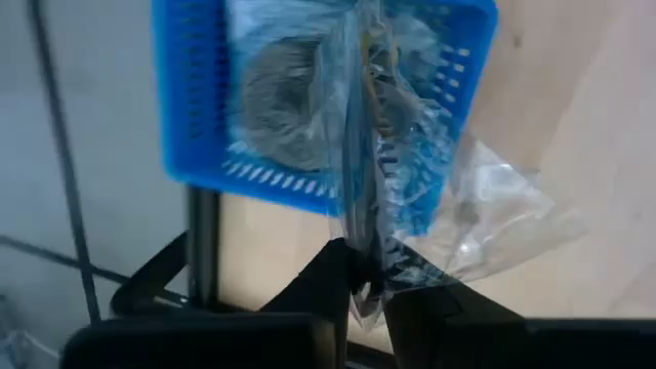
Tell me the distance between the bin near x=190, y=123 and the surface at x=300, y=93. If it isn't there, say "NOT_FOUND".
approx. 6.4 centimeters

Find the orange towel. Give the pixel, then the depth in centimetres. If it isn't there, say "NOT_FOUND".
NOT_FOUND

